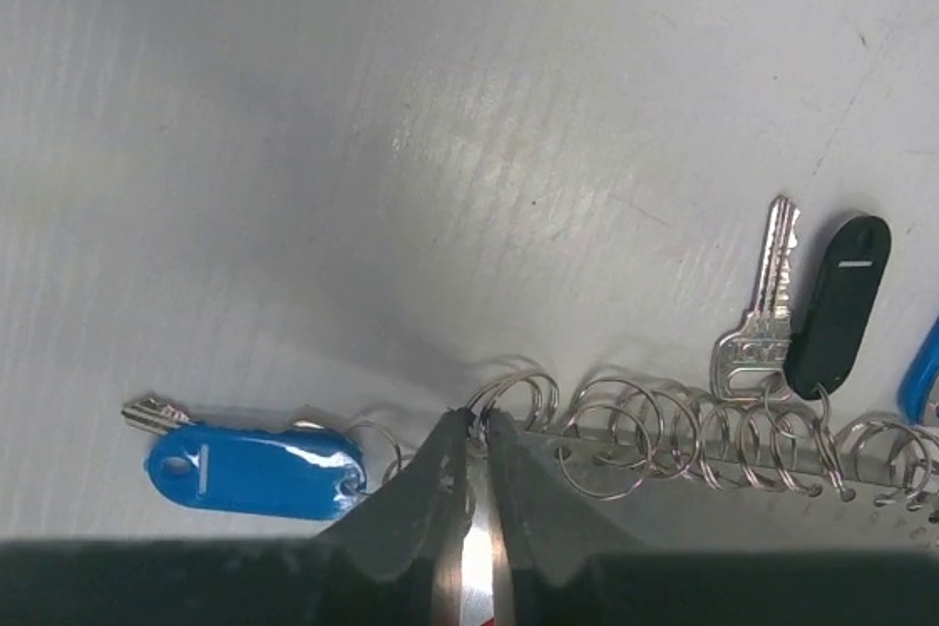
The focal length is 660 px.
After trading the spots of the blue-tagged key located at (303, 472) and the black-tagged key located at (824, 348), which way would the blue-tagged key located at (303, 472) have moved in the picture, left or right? right
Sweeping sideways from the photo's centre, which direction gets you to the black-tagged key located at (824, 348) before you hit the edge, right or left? right
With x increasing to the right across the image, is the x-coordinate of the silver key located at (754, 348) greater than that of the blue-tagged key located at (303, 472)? yes
